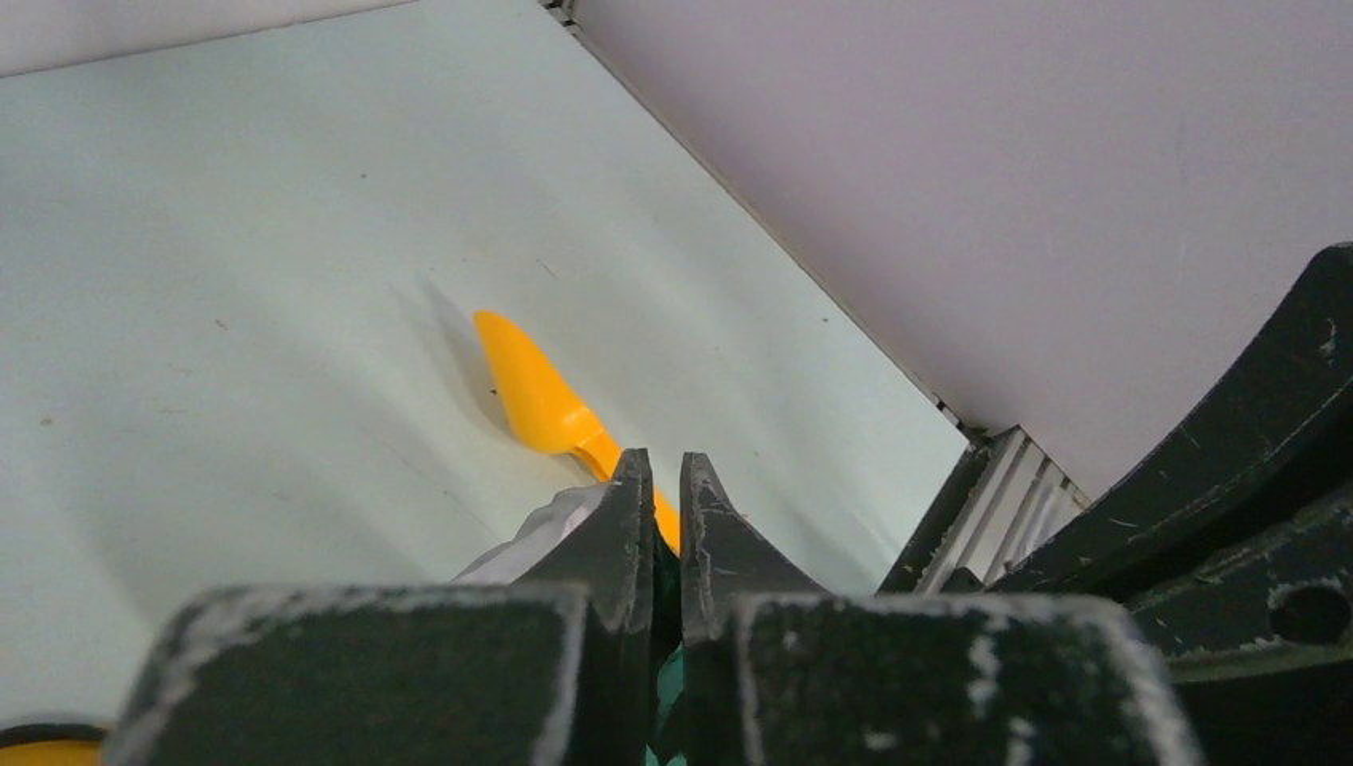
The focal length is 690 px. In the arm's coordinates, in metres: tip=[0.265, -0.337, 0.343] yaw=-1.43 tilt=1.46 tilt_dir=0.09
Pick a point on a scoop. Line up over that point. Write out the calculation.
Scoop: at (551, 418)
Where the gripper would land: (451, 696)
Offset right in the image ≈ 0.029 m
Offset up in the image ≈ 0.172 m
Image right, in the arm's axes = (cos(yaw), sin(yaw)) = (cos(-1.43), sin(-1.43)) = (0.140, -0.990)
Image up, in the arm's axes = (-sin(yaw), cos(yaw)) = (0.990, 0.140)
Move = offset right · image right + offset up · image up = 0.029 · (0.140, -0.990) + 0.172 · (0.990, 0.140) = (0.174, -0.005) m
New position = tip + move = (0.265, -0.337) + (0.174, -0.005) = (0.439, -0.342) m
Length of the move = √(0.174² + (-0.005)²) = 0.174 m
Lined up before the move (within 0.02 m)? 0.174 ≥ 0.02, so no
